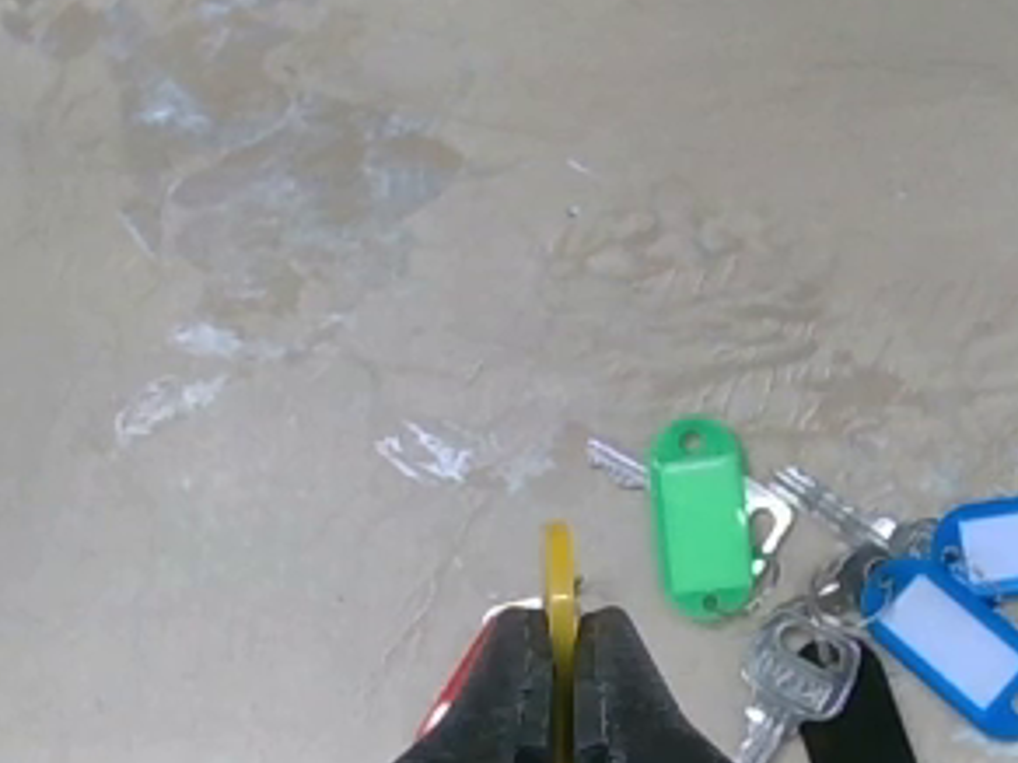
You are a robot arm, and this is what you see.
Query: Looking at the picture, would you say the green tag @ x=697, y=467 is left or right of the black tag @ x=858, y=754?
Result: left
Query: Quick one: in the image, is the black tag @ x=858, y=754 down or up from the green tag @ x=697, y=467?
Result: down
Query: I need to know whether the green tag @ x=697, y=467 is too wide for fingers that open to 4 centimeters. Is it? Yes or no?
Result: no
